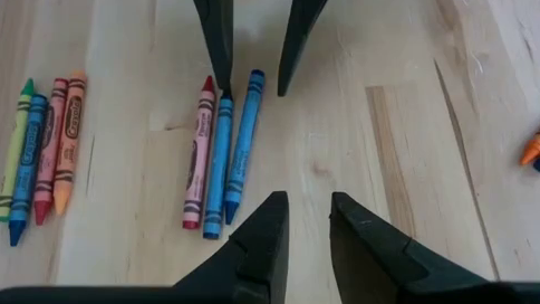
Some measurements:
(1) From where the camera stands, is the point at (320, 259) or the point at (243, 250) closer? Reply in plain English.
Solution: Of the point at (243, 250) and the point at (320, 259), the one nearer the lens is the point at (243, 250).
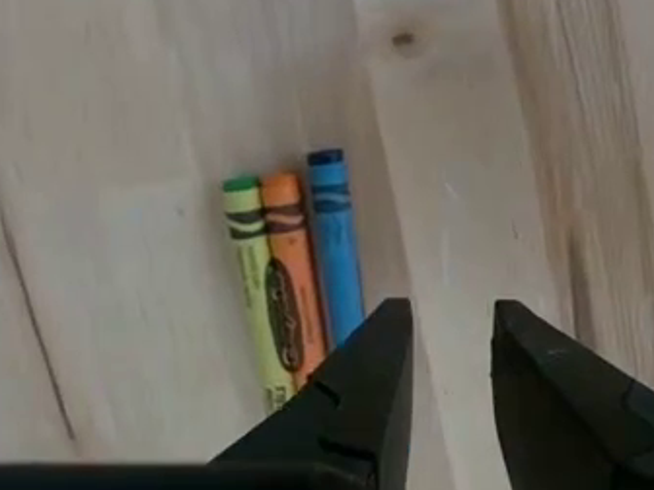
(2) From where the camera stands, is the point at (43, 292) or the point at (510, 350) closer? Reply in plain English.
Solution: Of the point at (510, 350) and the point at (43, 292), the one nearer the lens is the point at (510, 350).
